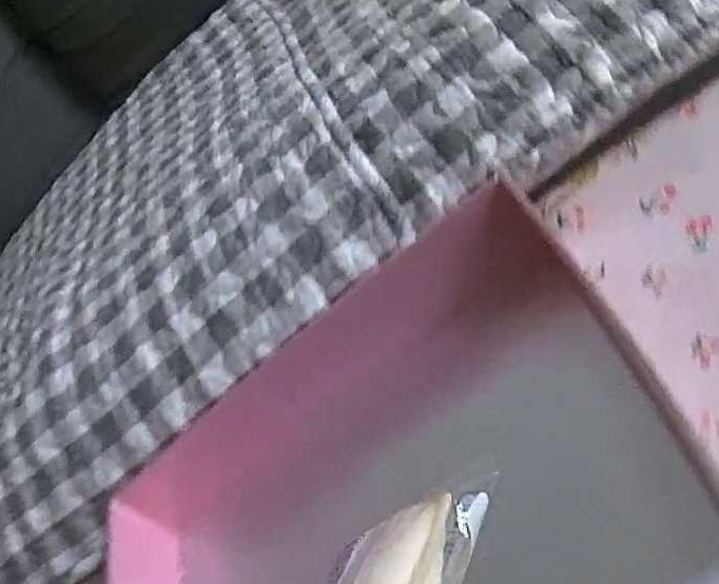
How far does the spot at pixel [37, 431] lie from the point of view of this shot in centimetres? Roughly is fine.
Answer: 44 cm
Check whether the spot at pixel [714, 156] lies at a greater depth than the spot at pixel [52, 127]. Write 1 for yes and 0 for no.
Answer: 0
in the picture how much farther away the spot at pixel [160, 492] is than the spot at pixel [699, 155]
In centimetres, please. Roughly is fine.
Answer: 7 cm
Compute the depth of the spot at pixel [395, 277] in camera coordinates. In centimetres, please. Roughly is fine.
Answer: 34 cm
